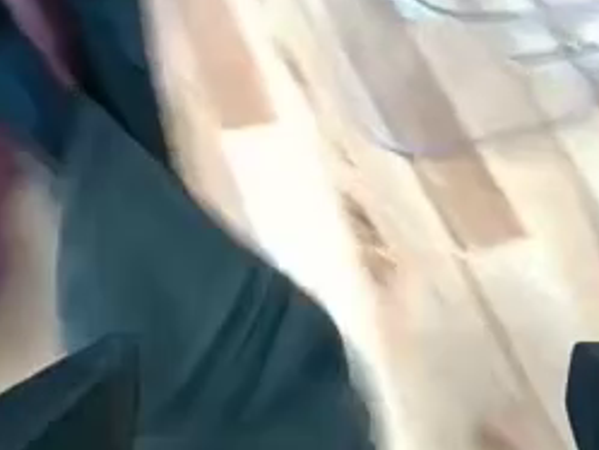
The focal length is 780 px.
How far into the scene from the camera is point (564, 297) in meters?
0.388

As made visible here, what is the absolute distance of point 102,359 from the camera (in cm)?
9.5

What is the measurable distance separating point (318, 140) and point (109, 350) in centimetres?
33.4

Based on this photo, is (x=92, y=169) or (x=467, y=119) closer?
(x=92, y=169)

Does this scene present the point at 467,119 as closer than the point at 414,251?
No

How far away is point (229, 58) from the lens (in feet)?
1.482

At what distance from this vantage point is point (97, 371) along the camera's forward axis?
0.091 metres

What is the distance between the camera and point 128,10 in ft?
0.541

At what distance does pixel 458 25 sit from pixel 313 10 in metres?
0.091

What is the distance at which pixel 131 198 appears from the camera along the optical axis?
0.548 feet

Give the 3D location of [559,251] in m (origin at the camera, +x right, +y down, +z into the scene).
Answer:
(0.135, 0.014, 0.403)

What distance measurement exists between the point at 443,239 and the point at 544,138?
0.100m

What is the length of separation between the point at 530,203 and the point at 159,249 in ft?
0.969

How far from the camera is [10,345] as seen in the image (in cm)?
33.9

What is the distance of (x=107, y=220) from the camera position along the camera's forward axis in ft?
0.542

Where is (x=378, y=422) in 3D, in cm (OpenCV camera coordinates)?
(3.5, 8.7, 34.0)

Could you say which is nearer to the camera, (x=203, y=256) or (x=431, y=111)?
(x=203, y=256)
